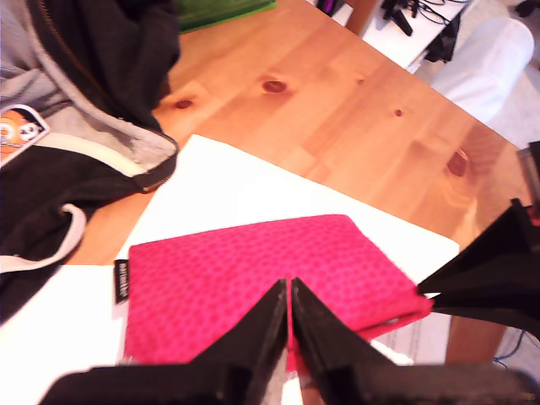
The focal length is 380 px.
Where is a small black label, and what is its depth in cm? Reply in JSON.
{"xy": [121, 280], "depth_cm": 30.5}
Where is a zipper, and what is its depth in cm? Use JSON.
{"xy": [390, 321], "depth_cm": 25.4}
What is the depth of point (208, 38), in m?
0.455
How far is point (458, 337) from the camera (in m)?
0.353
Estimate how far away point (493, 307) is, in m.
0.254
